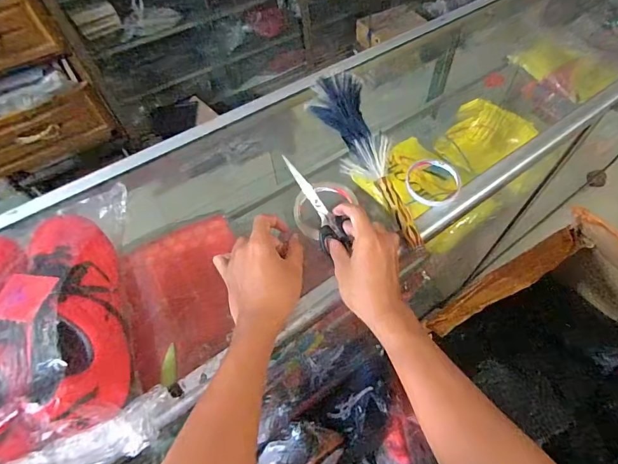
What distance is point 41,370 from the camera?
367mm

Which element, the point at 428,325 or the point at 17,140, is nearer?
the point at 428,325

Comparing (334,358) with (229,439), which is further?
(334,358)

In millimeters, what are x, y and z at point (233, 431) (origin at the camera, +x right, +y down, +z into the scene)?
(-65, 177, 371)

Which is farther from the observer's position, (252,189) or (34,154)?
(252,189)

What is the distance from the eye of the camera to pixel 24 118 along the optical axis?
4.041ft

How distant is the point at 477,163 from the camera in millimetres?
789

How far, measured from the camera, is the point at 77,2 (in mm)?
1368

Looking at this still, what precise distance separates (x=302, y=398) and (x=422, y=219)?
78.7 cm

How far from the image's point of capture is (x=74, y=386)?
1.196 feet

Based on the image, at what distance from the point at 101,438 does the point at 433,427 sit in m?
0.312

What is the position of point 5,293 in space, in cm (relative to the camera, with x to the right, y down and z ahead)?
(-29.6, 5.7, 42.1)

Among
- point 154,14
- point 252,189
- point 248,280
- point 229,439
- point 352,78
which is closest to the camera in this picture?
point 229,439

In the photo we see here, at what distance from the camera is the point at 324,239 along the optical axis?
0.503m

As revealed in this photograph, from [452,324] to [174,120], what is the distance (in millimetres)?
1504

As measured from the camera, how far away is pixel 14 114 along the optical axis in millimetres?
1208

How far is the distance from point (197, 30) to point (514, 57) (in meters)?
1.284

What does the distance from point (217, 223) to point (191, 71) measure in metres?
1.242

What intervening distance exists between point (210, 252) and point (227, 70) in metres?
1.370

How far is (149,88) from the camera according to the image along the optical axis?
1651mm

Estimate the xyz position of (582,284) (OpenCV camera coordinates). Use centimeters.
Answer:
(71.3, 13.5, 94.3)

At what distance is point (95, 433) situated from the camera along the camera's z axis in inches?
14.97

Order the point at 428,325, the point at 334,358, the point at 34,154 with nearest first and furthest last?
1. the point at 428,325
2. the point at 334,358
3. the point at 34,154
